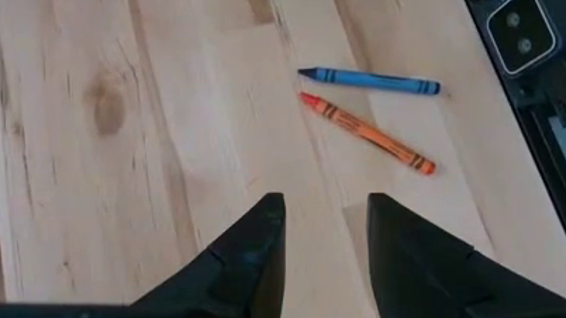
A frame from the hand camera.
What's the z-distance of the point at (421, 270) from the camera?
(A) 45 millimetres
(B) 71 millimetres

B

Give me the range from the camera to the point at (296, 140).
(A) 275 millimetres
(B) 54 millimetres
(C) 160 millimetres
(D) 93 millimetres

A

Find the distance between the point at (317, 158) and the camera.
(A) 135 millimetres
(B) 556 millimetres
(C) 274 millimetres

C

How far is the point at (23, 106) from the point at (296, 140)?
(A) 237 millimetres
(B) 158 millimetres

B

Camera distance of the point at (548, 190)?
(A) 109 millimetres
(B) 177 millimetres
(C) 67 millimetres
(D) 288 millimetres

D

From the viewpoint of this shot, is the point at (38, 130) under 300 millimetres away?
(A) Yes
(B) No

A

